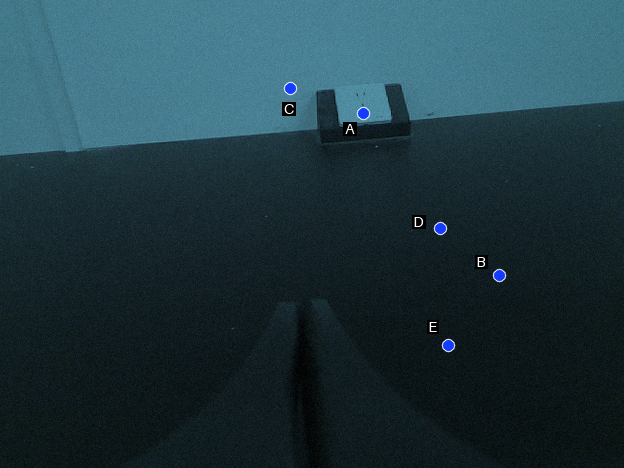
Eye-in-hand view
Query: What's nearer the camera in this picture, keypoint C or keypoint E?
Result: keypoint E
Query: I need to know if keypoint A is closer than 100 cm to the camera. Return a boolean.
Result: true
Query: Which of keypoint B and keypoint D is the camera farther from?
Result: keypoint D
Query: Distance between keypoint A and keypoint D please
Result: roughly 33.9 cm
